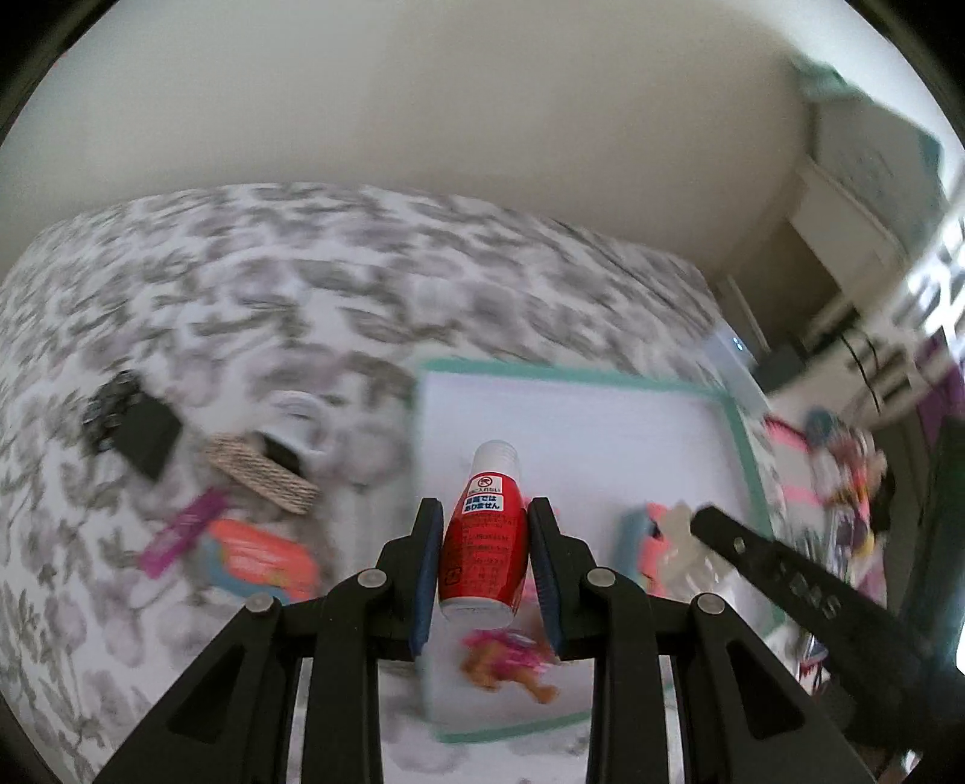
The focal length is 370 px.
[request] To pick up the red glue bottle, how wide is it across?
[reply] Close to 1.0 inches.
[request] I'd like the distance from the camera to the red glue bottle.
[reply] 4.0 inches or so.
